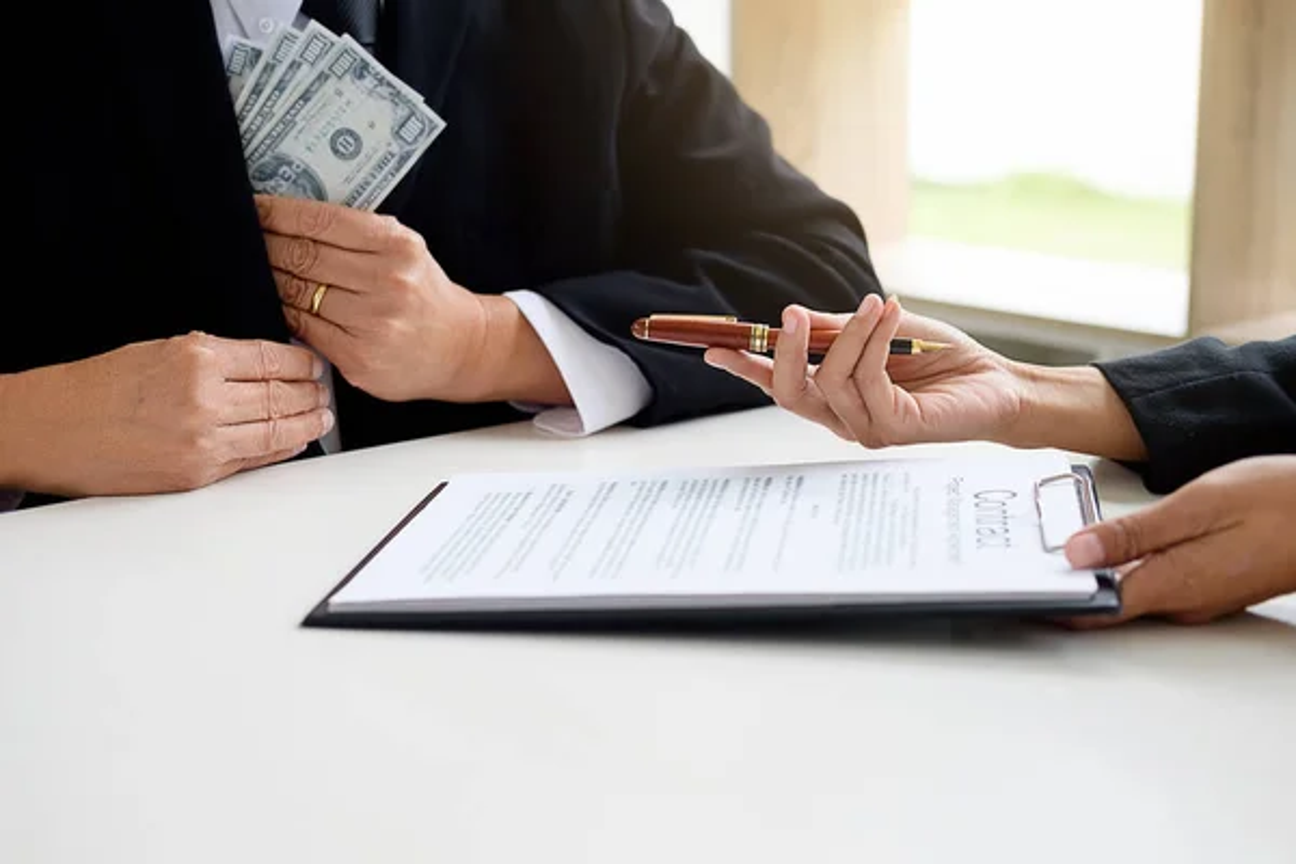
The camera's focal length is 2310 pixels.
Next, the distance between the brown and gold pen near (746, 335) and pixel (14, 7). 0.382 meters
Camera distance of the clipboard near (735, 614)? 0.813 meters
Please report the distance between the lens and the hundred dollar bill near (344, 132). 1.088 meters
What's the camera's distance to pixel (14, 7)? 1.078 meters
closer one? pixel (91, 204) / the white contract document near (735, 543) the white contract document near (735, 543)
In this photo, does the brown and gold pen near (746, 335) lie less than 1.3 meters from the point the shot was taken from? Yes or no? yes
Measure the clipboard near (735, 614) to pixel (500, 741), straight line. 0.102 meters
Estimate depth: pixel (500, 741). 0.762 meters
